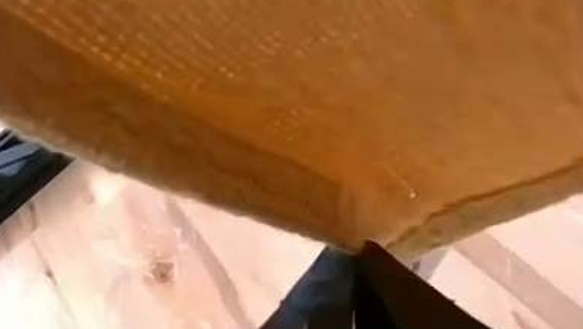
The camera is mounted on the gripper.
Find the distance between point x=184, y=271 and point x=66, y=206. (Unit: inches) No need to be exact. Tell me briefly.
Best guess: 5 inches.
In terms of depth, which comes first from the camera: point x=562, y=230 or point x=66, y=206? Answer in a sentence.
Point x=562, y=230 is closest.
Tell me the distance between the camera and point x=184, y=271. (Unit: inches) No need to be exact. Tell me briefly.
11 inches or so.
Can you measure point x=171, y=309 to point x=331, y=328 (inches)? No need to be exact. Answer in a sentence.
It's about 9 inches.
